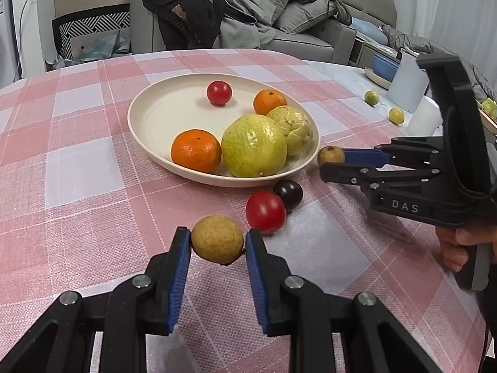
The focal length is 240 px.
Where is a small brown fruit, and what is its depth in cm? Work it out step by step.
Pixel: (217, 245)
Endpoints: (211, 261), (224, 215)
Size in the image = sqrt((224 - 211)^2 + (261 - 215)^2) = 48 px
Actual size: about 2.3 cm
Depth = focal length * actual size / size in the image = 240 * 2.3 / 48 = 11.5 cm
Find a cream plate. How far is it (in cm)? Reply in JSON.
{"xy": [153, 130], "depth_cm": 24.1}
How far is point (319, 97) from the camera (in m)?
0.374
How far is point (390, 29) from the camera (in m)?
1.674
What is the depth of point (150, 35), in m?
0.963
